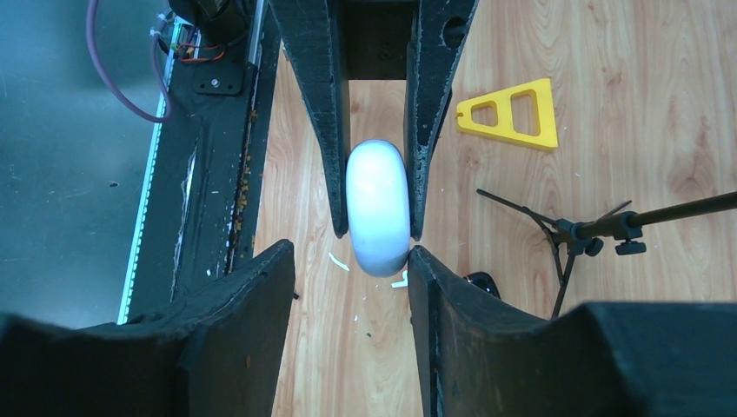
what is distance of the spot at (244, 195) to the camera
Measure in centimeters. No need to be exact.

50 centimeters

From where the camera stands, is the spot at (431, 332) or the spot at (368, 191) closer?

the spot at (431, 332)

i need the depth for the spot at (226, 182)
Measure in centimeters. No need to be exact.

50 centimeters

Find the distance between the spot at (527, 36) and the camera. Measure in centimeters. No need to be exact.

52 centimeters

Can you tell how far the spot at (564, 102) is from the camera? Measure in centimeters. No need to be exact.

50 centimeters

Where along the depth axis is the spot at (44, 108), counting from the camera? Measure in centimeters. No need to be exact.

53 centimeters

